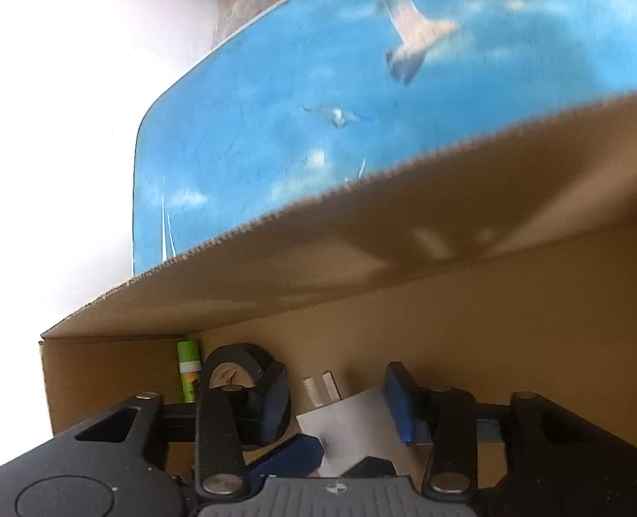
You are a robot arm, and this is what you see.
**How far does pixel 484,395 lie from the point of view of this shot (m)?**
0.143m

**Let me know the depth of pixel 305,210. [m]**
0.071m

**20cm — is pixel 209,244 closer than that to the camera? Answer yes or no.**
Yes

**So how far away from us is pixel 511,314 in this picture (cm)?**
14.0cm

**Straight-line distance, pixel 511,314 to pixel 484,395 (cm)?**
3.5cm

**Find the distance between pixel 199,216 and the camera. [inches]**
10.4in

